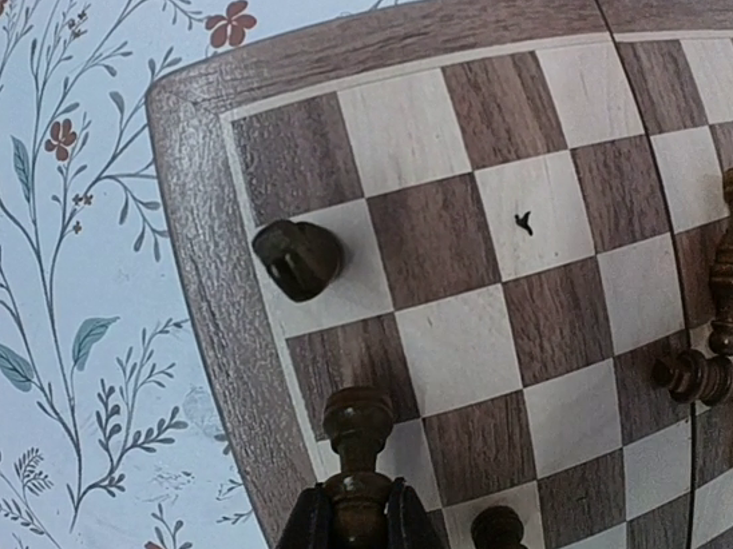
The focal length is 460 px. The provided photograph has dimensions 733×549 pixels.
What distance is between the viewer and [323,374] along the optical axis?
120 mm

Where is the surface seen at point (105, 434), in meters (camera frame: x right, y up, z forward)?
(-0.098, -0.061, 0.146)

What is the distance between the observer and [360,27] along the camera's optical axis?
115 millimetres

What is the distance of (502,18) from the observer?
11.5 cm

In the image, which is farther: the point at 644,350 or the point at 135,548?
the point at 135,548

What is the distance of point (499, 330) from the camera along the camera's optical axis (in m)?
0.119

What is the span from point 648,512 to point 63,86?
0.265 m

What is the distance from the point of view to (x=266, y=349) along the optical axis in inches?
4.71

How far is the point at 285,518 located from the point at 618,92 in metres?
0.163

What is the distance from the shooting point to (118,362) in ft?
0.474

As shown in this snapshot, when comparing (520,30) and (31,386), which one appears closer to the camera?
(520,30)

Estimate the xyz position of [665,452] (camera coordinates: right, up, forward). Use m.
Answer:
(0.099, -0.058, 0.121)

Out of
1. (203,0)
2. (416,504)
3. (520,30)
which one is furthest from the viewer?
(203,0)

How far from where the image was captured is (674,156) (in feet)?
0.382

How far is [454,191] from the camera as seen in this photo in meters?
0.117

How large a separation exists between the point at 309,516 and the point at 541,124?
0.112 m

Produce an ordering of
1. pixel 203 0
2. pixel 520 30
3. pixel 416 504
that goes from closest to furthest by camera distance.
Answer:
pixel 416 504 → pixel 520 30 → pixel 203 0

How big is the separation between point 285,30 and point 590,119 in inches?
4.07

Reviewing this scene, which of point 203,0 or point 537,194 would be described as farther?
point 203,0

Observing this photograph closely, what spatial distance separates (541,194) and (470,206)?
0.021 meters

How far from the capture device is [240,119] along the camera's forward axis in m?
0.117

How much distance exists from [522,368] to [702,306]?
0.066 m

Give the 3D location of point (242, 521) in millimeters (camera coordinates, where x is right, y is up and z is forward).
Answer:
(-45, -91, 147)
